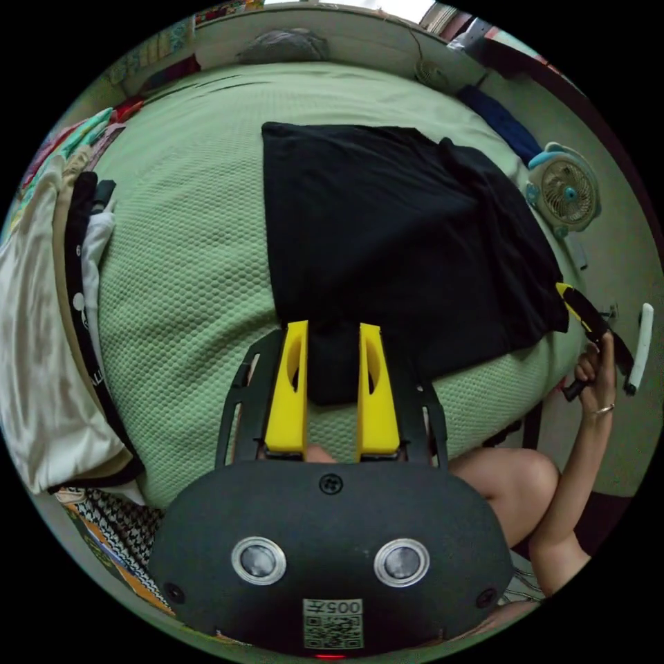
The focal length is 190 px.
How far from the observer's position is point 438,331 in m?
0.172

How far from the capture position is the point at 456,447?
0.169 meters

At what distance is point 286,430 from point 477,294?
232 millimetres

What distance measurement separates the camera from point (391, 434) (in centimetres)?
6.6

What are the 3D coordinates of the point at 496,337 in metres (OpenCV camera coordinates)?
(0.190, 0.001, 0.183)

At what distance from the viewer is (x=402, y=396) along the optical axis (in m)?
0.079

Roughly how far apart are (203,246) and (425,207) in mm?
225

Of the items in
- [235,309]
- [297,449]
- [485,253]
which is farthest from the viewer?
[485,253]

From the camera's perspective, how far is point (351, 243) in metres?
0.154

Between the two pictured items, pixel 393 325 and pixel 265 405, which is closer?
pixel 265 405

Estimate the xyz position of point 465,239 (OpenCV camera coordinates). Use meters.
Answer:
(0.155, -0.116, 0.185)

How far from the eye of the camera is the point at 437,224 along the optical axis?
16.9cm

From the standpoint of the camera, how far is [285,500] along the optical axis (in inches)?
1.65

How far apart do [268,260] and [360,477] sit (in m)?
0.157

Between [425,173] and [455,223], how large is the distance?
0.273 feet

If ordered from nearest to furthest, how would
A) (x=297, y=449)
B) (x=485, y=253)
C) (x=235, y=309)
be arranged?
(x=297, y=449) → (x=235, y=309) → (x=485, y=253)

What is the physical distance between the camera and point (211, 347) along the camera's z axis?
0.444ft

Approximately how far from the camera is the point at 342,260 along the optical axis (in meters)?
0.151

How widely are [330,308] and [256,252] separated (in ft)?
0.256

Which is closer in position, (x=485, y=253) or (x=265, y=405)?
(x=265, y=405)

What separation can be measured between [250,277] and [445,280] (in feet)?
0.612

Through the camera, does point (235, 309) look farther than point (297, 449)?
Yes

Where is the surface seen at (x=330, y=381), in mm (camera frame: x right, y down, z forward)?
(-5, 35, 150)
